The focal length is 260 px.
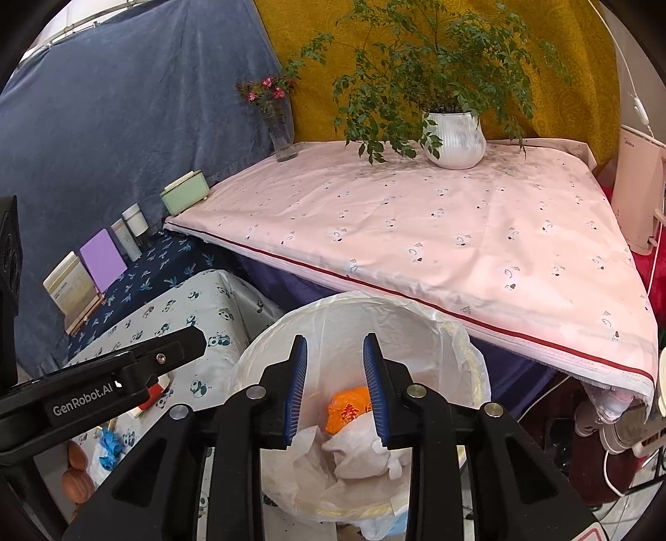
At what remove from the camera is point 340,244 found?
368mm

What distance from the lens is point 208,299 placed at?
0.424 metres

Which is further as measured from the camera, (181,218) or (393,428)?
(181,218)

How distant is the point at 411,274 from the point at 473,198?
0.237 meters

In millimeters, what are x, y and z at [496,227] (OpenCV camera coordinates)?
(234, -77, 317)

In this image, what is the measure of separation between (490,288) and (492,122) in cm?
64.3

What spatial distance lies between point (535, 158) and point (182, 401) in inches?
35.34

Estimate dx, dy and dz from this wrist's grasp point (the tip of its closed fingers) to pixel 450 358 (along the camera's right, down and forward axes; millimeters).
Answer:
(118, 45, 110)

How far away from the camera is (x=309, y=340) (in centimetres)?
33.4

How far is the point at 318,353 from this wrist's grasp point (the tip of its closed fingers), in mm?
232

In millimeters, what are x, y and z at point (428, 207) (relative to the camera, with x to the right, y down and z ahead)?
(159, -123, 406)

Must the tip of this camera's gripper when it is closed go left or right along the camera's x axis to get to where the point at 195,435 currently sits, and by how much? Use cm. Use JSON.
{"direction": "left", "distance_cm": 4.6}

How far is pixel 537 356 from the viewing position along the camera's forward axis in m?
0.185

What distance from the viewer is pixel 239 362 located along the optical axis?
0.263 m

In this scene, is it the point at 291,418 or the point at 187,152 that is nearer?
the point at 291,418

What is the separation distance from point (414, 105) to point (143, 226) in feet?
3.552

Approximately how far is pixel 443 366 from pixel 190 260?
0.807 m

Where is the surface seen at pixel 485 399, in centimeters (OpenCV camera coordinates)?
(12.8, 10.2, 17.6)

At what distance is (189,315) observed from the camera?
399 mm

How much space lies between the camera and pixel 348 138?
59.0 cm

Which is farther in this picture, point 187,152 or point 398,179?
point 187,152

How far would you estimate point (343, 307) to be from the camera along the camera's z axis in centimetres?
32.1

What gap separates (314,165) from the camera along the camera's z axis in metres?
0.794

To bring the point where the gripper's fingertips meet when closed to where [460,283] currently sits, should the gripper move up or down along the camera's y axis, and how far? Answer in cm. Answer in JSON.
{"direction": "up", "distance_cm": 3.3}

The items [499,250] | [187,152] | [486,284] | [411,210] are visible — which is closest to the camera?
[486,284]

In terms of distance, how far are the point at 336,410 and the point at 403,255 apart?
25.8 centimetres

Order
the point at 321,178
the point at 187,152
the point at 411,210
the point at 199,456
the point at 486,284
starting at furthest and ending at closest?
the point at 187,152 > the point at 321,178 > the point at 411,210 > the point at 486,284 > the point at 199,456
